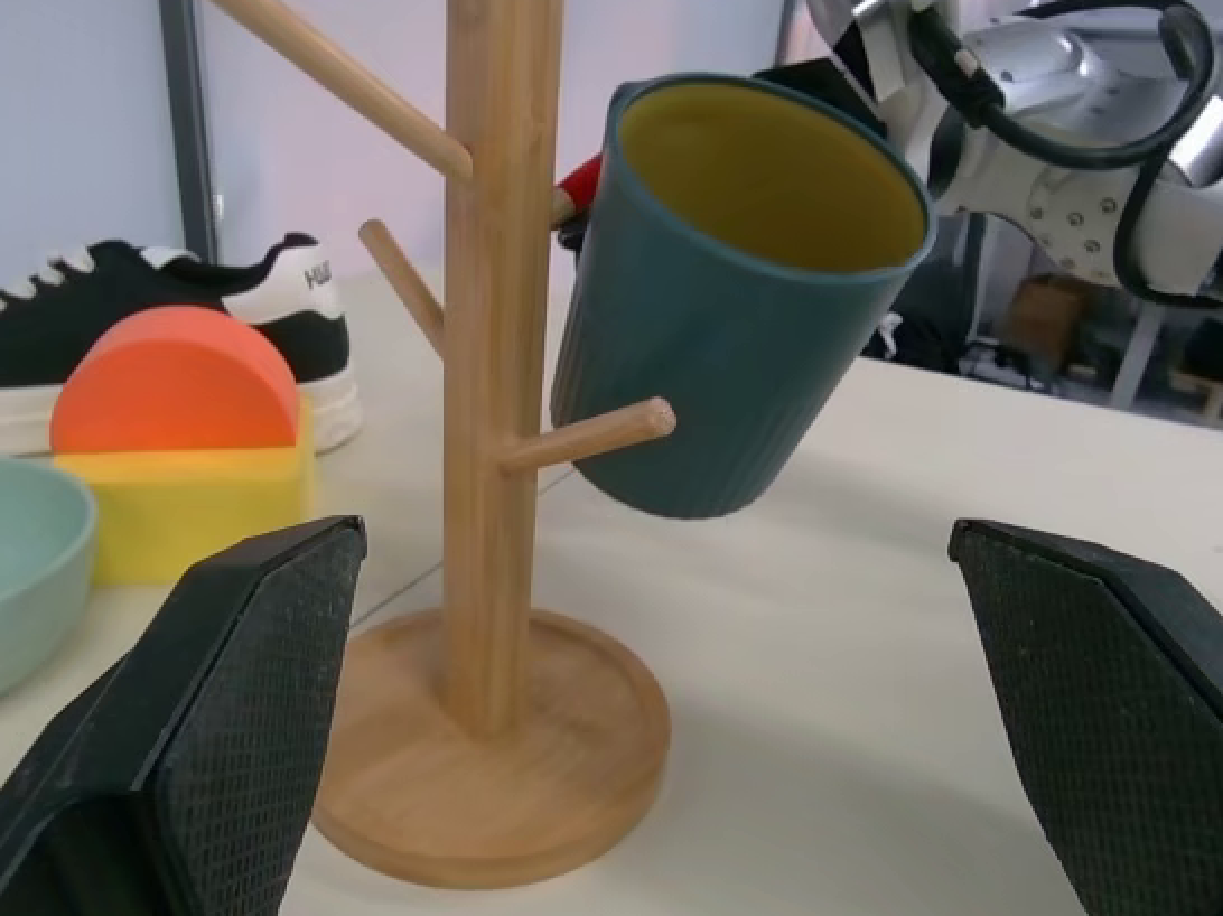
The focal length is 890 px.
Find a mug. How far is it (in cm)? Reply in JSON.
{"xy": [704, 301], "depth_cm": 21.1}
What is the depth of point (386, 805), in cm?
26.9
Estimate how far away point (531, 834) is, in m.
0.263
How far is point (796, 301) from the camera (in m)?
0.207
